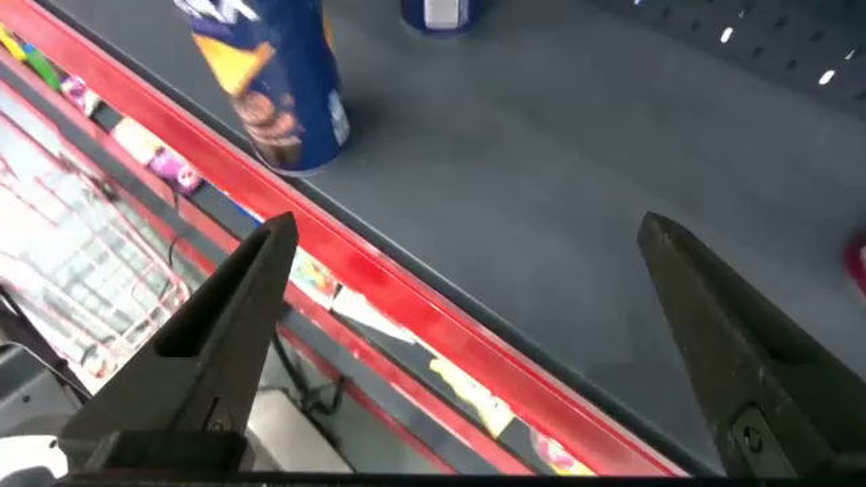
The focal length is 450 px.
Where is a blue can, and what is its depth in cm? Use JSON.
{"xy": [260, 38], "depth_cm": 19.4}
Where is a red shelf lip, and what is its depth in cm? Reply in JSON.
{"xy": [545, 403], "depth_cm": 23.6}
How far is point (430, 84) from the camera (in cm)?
32.4
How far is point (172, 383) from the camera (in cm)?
7.2
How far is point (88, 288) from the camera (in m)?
1.30
